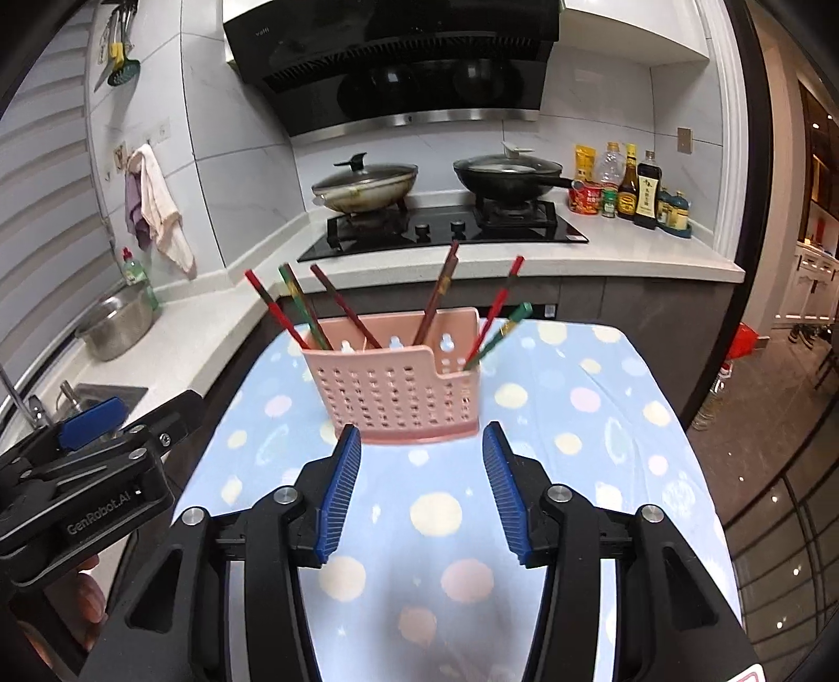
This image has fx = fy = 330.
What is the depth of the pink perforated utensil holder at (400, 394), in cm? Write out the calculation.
Real size ≈ 17.6 cm
Opposite edges: (316, 384), (478, 372)
Size in the image = √((478 − 316)² + (384 − 372)²) = 162 px
Distance from the camera = focal length × real size ÷ size in the image = 330 × 17.6 ÷ 162 = 35.9 cm
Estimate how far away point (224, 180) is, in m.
0.65
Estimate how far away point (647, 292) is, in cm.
67.4
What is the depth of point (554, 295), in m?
0.71
